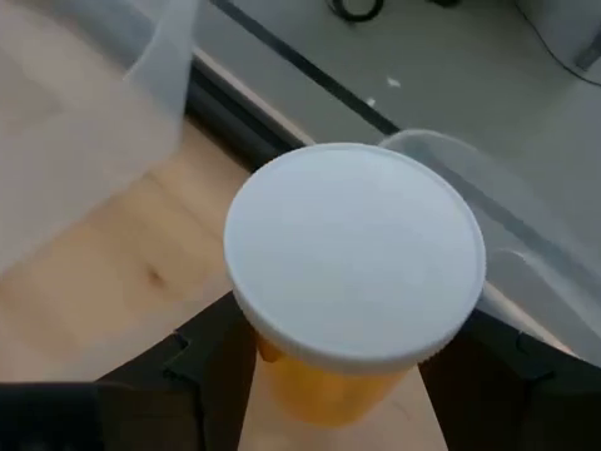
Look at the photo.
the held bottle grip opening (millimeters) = 44
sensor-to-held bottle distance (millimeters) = 66
